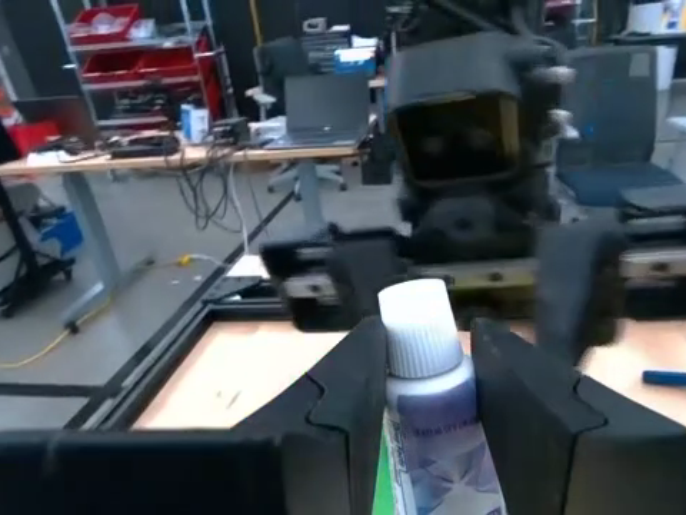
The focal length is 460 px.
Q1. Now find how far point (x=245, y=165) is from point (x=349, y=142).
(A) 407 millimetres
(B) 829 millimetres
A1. (A) 407 millimetres

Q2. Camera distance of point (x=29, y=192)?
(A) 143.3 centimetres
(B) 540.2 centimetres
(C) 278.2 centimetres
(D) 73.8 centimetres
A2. (C) 278.2 centimetres

